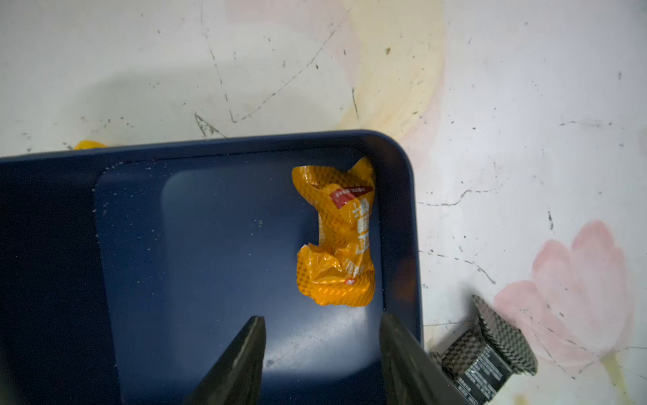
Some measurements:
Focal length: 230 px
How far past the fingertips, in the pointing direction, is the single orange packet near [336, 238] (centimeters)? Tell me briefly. Something like 5.5cm.
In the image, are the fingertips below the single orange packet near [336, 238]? Yes.
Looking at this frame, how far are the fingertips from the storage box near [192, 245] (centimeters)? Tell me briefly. About 10.4cm from the storage box near [192, 245].
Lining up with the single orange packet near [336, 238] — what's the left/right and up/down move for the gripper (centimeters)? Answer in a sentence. Move the gripper 0.9cm right and 0.3cm up.
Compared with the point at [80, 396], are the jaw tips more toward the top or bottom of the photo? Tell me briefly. The jaw tips are closer to the top edge than the point at [80, 396].
